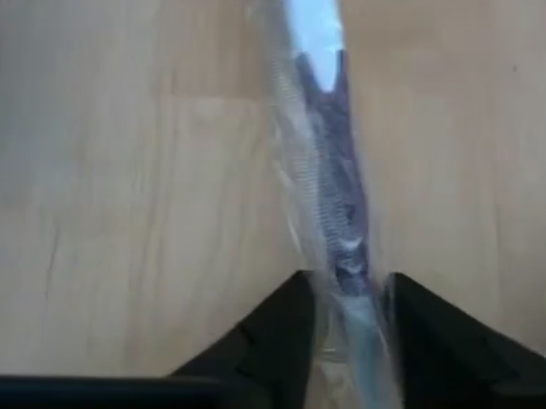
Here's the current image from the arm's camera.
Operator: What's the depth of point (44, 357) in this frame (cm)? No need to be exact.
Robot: The depth of point (44, 357) is 10 cm.
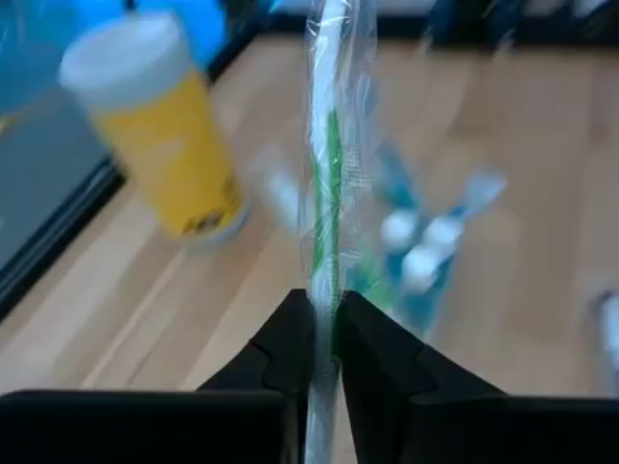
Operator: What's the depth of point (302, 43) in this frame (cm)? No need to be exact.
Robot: The depth of point (302, 43) is 72 cm.
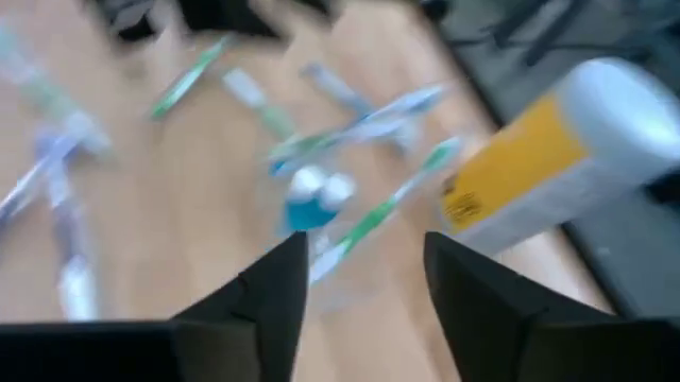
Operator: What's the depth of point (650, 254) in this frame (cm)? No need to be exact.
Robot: The depth of point (650, 254) is 207 cm.
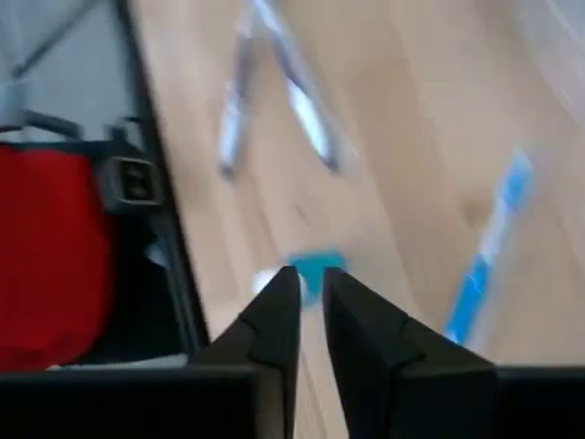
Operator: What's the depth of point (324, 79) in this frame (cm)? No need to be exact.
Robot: The depth of point (324, 79) is 30 cm.
